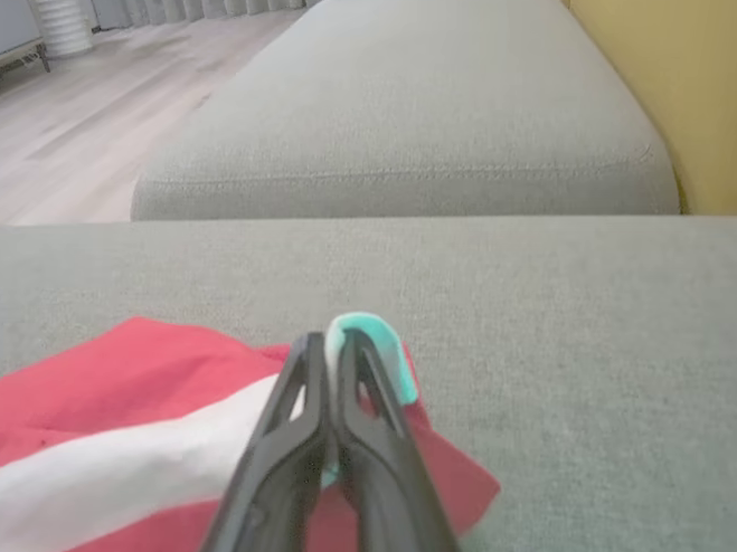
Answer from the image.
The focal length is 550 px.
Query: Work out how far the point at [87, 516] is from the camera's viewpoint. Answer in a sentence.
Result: The camera sees the point at [87, 516] at a depth of 11.8cm.
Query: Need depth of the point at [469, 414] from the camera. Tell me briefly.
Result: The point at [469, 414] appears at a camera distance of 21.1cm.
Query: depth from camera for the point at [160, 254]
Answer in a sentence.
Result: In this image, the depth of the point at [160, 254] is roughly 35.6cm.
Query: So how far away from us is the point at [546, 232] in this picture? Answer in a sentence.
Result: The distance between the lens and the point at [546, 232] is 33.6cm.
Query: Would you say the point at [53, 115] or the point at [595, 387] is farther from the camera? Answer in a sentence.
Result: Looking at the point at [53, 115] and the point at [595, 387], the one further back is the point at [53, 115].
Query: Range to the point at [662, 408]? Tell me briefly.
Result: The point at [662, 408] lies at roughly 20.7cm from the camera.
